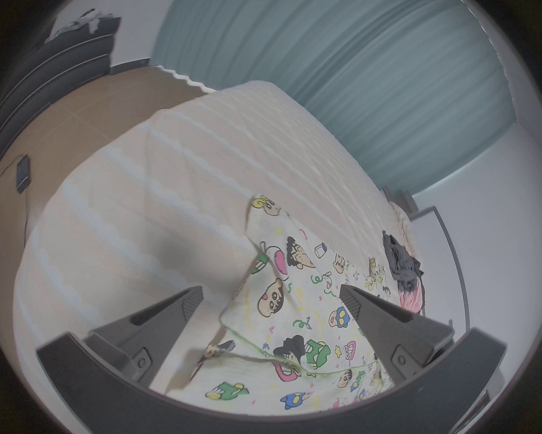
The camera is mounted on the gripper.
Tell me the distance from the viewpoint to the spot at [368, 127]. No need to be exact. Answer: It's 1015 millimetres away.
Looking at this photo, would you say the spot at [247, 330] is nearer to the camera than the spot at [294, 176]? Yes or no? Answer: yes
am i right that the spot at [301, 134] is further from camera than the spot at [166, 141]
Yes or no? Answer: yes
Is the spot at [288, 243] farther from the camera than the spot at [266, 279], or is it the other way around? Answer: It's the spot at [288, 243].
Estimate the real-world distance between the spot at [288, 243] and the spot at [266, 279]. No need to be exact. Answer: 66 millimetres
